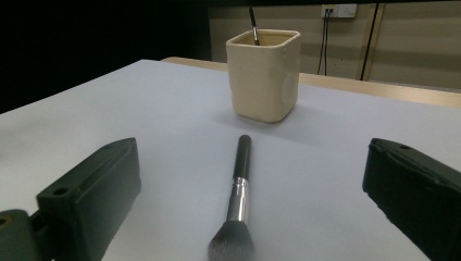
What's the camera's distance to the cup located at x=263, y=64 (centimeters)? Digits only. 28.2
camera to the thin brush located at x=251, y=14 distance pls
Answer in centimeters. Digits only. 34.2
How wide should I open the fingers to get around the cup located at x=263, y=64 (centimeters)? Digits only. 9.5
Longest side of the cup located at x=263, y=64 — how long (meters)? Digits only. 0.134
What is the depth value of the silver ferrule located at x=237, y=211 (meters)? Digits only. 0.200
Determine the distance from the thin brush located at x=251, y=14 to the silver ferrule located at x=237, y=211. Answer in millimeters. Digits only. 277
